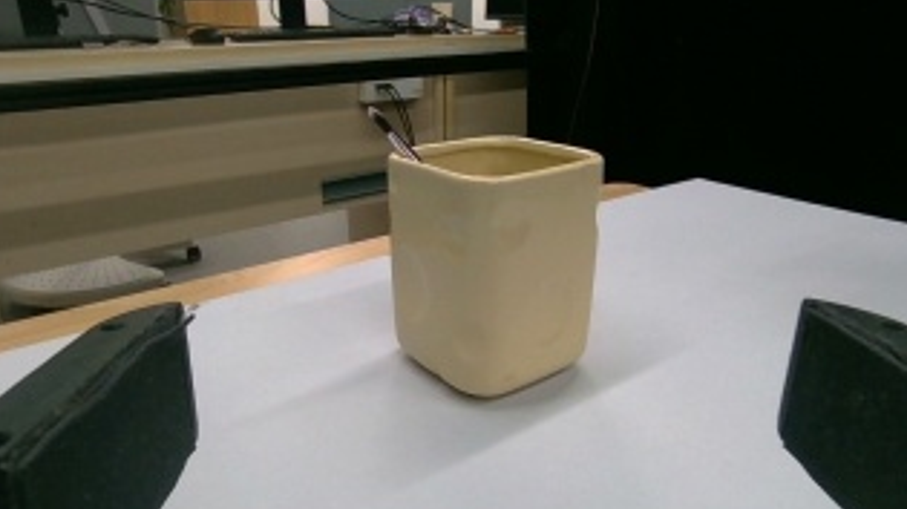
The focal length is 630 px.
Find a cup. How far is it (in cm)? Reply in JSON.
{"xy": [496, 199], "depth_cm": 25.4}
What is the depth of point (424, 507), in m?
0.237
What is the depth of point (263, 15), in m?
1.942
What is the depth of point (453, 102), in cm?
162.3
